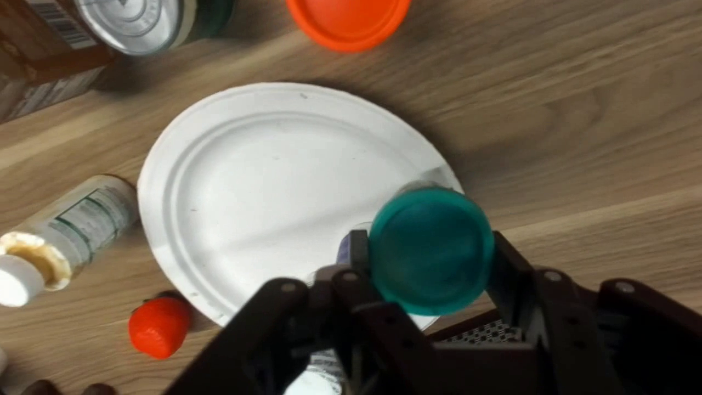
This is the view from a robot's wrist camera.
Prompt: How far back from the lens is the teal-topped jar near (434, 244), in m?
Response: approx. 0.160 meters

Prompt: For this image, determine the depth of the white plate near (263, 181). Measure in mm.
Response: approx. 266 millimeters

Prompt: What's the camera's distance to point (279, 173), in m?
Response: approx. 0.261 meters

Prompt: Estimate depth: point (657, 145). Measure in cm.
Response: approx. 22.5 centimeters

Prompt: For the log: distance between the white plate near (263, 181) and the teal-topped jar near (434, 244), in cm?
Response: approx. 14.3 centimeters

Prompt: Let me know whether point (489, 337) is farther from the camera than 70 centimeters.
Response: no

